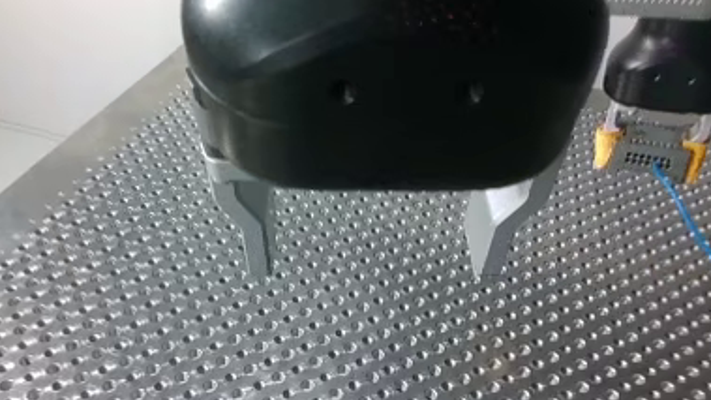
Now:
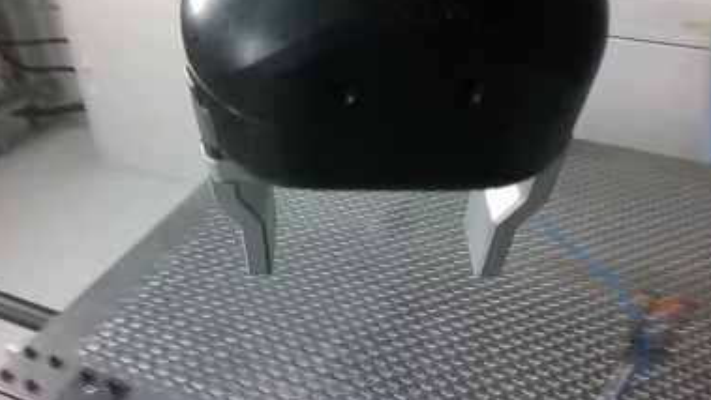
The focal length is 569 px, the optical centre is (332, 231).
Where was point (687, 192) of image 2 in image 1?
hidden
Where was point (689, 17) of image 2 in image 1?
out of view
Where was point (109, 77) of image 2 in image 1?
out of view
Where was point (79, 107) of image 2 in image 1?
out of view
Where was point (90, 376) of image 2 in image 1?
out of view
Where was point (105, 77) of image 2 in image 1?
out of view
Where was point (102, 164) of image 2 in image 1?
out of view
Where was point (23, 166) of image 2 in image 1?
out of view
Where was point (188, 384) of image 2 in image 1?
out of view
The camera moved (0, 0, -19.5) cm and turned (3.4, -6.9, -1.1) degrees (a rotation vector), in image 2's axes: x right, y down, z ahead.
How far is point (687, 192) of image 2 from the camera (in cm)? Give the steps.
Match in image 1: hidden, so can't triangulate
Depth by eye ≈ 80.8 cm
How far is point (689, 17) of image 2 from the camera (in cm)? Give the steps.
Match in image 1: out of view, so can't triangulate
Depth by eye ≈ 109.3 cm
